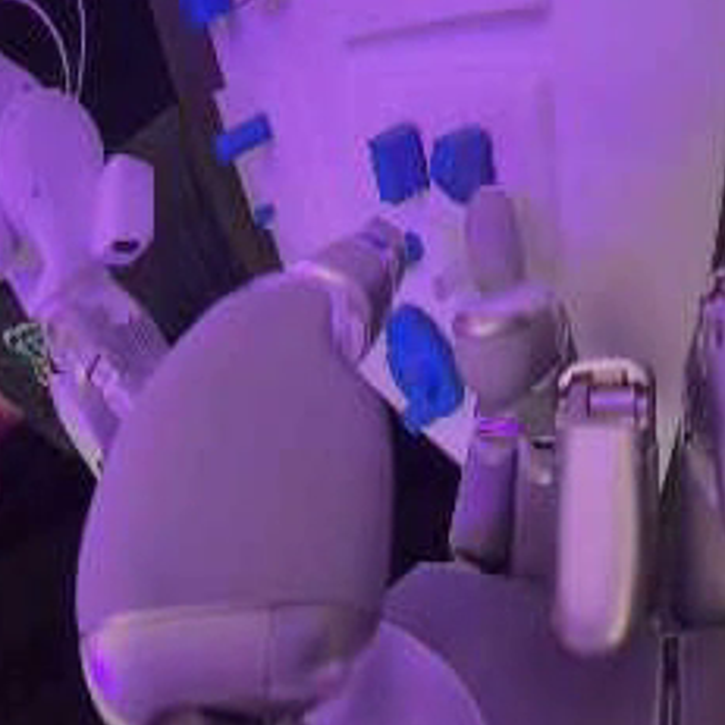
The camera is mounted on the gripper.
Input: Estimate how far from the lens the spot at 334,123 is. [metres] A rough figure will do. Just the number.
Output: 0.20
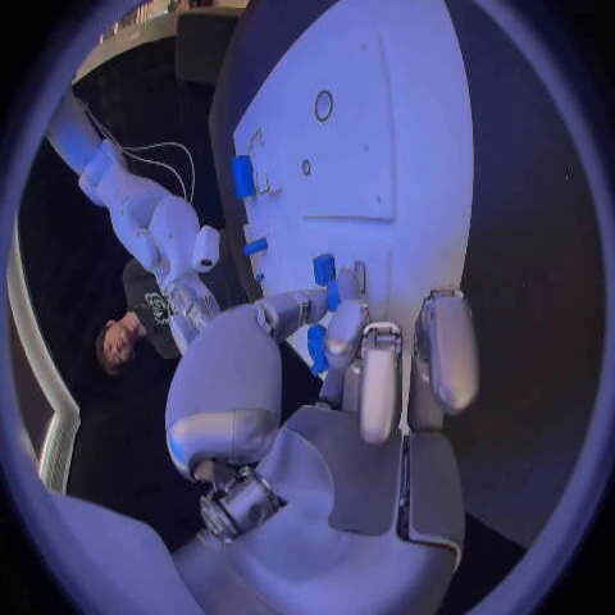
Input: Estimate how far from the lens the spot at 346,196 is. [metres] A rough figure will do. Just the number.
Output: 0.13
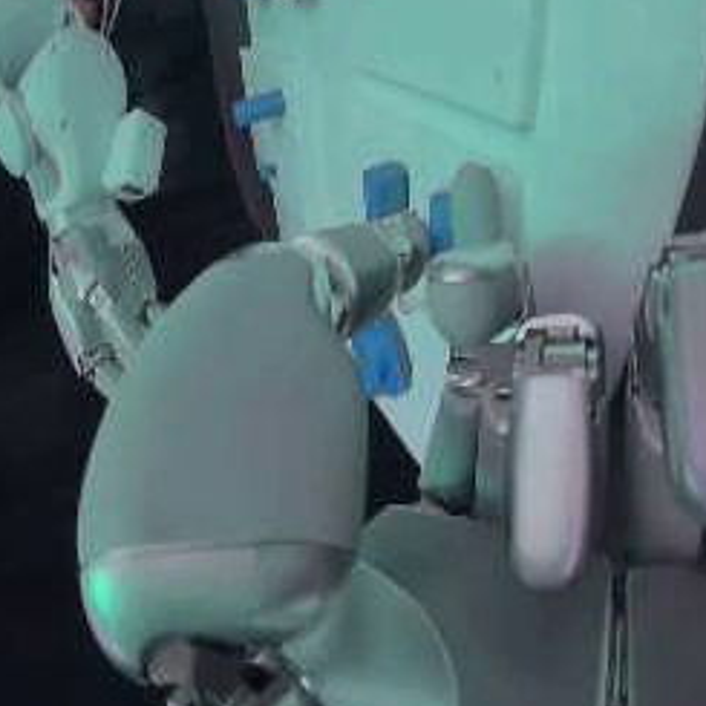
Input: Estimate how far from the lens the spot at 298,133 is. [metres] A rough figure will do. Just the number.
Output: 0.26
